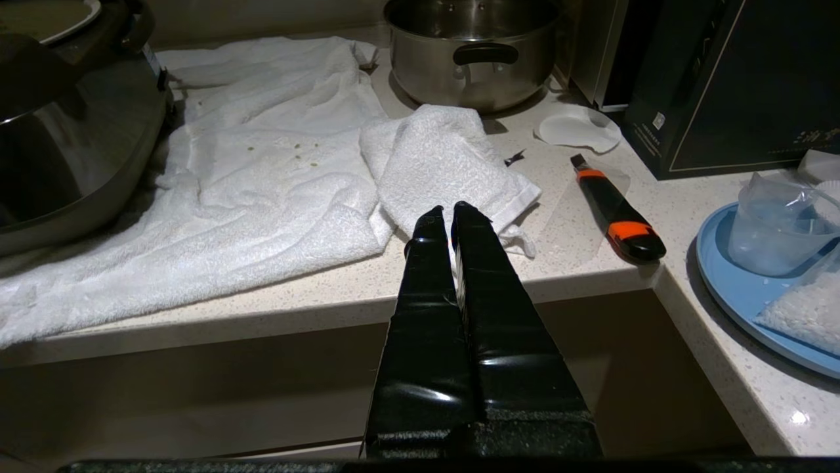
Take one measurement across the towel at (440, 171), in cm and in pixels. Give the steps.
True size ≈ 20.6 cm
Edges: (364, 158), (540, 190)
Size in pixels = √((540 − 364)² + (190 − 158)²) = 179 px
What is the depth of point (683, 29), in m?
0.44
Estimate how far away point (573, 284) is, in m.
0.42
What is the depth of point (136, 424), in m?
0.56
